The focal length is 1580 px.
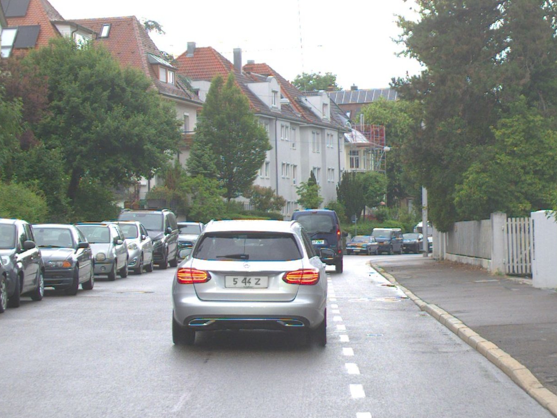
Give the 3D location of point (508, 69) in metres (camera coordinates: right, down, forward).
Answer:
(6.23, -3.76, 42.65)

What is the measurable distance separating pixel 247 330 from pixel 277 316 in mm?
400

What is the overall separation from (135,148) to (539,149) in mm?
25861

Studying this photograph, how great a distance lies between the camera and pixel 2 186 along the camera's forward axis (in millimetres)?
46169

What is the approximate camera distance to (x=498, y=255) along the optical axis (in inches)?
1610

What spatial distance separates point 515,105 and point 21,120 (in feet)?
53.9

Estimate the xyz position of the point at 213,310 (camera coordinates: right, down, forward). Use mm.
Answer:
(-690, 1068, 16779)

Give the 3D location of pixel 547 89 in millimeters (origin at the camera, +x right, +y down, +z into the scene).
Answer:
(7814, -3438, 45626)

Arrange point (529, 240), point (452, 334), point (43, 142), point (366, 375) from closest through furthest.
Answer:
point (366, 375) < point (452, 334) < point (529, 240) < point (43, 142)

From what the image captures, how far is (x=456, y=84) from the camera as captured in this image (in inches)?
1704

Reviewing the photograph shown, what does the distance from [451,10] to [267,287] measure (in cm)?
3467

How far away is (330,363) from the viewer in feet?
54.0

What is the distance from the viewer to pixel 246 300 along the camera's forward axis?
16.9 metres

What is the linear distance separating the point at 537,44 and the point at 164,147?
22534 millimetres

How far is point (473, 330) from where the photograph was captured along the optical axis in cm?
1985

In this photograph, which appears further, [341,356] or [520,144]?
[520,144]

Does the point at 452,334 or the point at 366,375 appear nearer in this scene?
the point at 366,375

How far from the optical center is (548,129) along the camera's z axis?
42219mm

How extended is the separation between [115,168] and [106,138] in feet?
4.17

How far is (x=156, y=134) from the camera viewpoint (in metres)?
64.1

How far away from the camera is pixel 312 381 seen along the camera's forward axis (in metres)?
14.6

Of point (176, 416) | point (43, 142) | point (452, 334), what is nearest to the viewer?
point (176, 416)

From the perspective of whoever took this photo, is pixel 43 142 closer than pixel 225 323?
No
